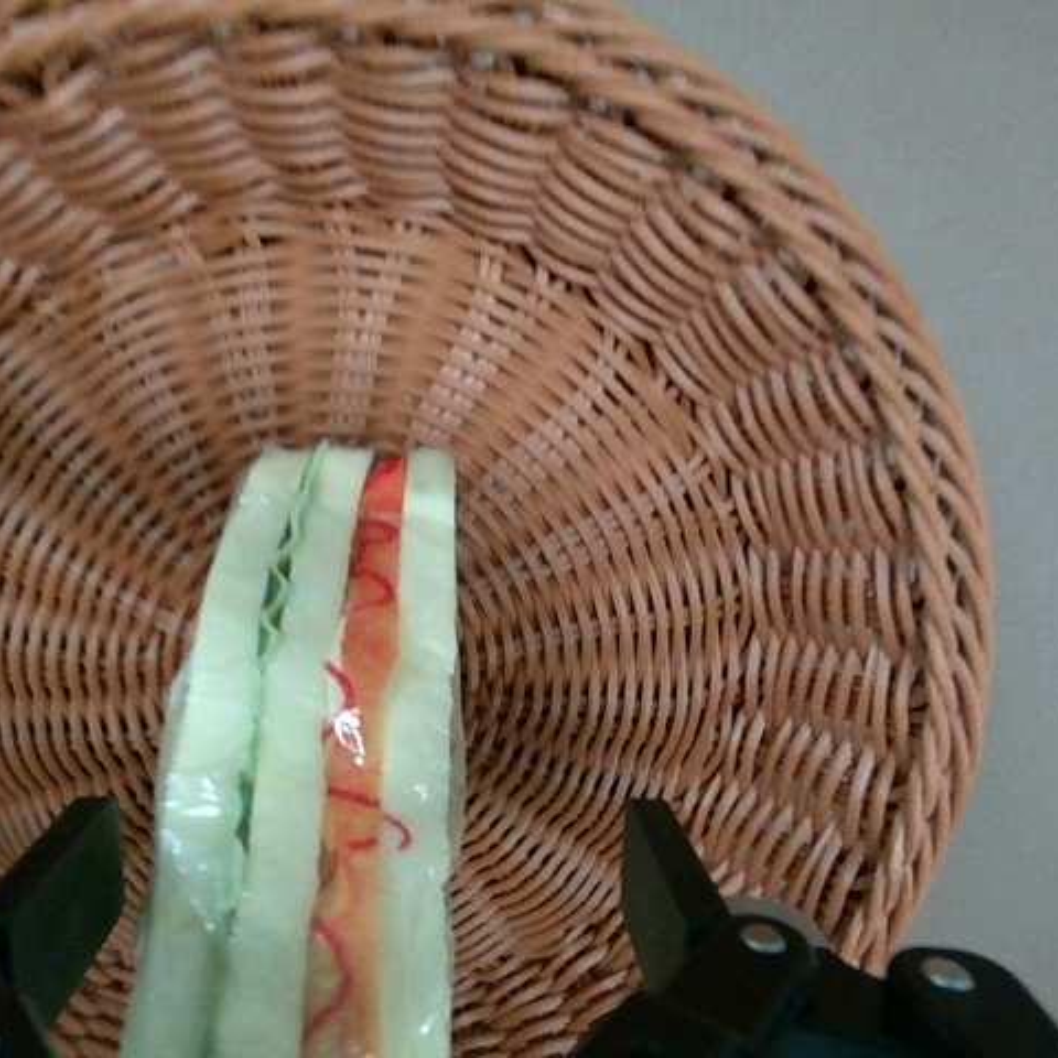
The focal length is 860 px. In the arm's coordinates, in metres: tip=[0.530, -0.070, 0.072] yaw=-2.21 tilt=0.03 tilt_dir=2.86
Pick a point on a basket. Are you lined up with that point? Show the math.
Basket: at (67, 254)
Where the gripper would land: (379, 814)
Error right in the image ≈ -0.072 m
Error up in the image ≈ 0.110 m
Image right, in the arm's axes = (cos(yaw), sin(yaw)) = (cos(-2.21), sin(-2.21)) = (-0.597, -0.803)
Image up, in the arm's axes = (-sin(yaw), cos(yaw)) = (0.803, -0.597)
Move = error right × image right + error up × image up = -0.072 × (-0.597, -0.803) + 0.110 × (0.803, -0.597) = (0.131, -0.008) m
Goal = tip + move = (0.530, -0.070) + (0.131, -0.008) = (0.661, -0.078) m
Length of the move = √(0.131² + (-0.008)²) = 0.131 m
Lined up (within 0.02 m)? 0.131 ≥ 0.02, so no
